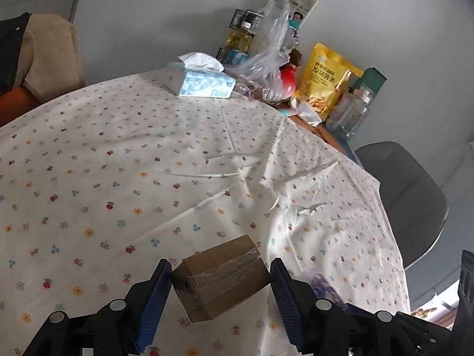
How much distance separates the camera from the plastic bag @ (269,51)? Answer: about 52 cm
What's the small taped box @ (221,283)'s width? Answer: about 3 cm
Straight-line distance, the small taped box @ (221,283) to the flowered tablecloth @ (112,157)? Answer: about 19 cm
